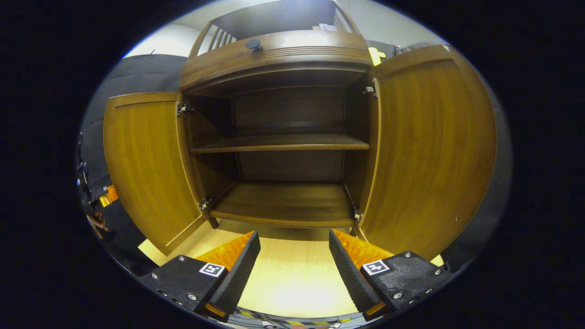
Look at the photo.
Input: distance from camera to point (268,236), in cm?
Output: I'd estimate 48.7 centimeters.
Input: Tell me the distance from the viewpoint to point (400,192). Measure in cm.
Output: Maybe 21.6 centimeters.
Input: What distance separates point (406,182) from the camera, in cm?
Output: Roughly 19.8 centimeters.
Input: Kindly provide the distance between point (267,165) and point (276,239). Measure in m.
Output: Straight line: 0.395 meters.
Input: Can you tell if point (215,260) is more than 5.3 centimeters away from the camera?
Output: Yes
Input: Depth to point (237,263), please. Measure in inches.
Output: Depth: 3.1 inches.
